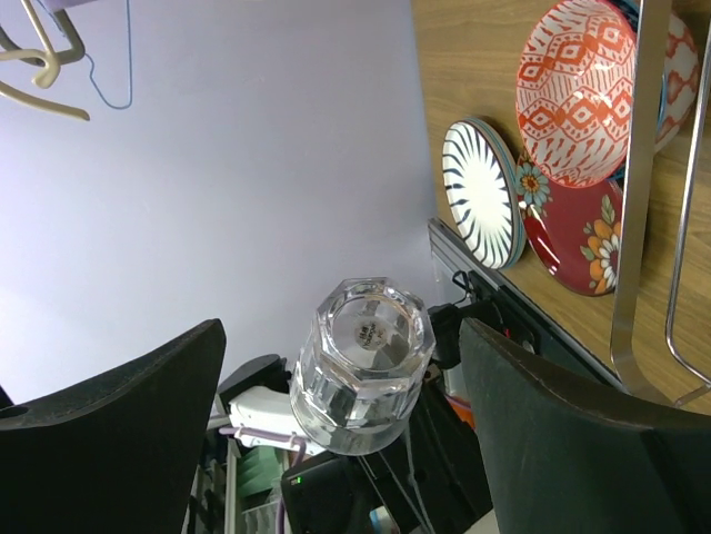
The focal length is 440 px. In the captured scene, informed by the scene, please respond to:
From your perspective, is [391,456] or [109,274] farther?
[109,274]

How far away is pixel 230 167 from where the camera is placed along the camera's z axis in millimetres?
764

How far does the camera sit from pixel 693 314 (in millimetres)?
327

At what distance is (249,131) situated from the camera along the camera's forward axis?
2.445 ft

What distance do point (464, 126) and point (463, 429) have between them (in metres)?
0.412

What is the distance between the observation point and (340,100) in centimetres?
75.8

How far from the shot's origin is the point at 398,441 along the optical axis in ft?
0.883

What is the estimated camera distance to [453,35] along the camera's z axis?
22.23 inches

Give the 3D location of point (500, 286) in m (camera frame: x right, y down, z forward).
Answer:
(0.216, 0.026, 0.664)

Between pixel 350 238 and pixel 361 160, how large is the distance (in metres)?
0.157

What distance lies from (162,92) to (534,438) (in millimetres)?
762

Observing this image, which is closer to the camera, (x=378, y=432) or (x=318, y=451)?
(x=378, y=432)

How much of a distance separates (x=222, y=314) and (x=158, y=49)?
0.483 meters

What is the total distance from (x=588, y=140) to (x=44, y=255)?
839mm

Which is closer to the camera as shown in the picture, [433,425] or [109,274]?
[433,425]

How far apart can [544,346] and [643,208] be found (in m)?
0.406

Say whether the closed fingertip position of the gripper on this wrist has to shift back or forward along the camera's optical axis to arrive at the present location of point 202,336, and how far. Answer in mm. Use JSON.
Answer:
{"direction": "back", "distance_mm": 20}

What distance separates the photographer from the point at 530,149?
1.106ft

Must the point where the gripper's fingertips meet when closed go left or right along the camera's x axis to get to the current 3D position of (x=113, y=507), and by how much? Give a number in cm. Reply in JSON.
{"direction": "left", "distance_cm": 4.0}

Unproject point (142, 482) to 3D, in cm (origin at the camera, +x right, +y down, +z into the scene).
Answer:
(-4.6, 4.6, 9.3)

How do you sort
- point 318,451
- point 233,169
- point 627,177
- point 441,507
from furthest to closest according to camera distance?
point 233,169
point 318,451
point 441,507
point 627,177

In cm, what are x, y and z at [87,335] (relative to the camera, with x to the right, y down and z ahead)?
(-52.5, 12.8, 83.5)

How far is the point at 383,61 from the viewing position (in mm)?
746

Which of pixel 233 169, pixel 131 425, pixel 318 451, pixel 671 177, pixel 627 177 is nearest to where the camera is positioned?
pixel 131 425

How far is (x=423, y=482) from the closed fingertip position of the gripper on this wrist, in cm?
15.0

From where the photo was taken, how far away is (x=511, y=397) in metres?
0.099

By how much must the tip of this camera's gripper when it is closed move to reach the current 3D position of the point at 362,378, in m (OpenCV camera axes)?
(0.008, 0.022, 0.017)
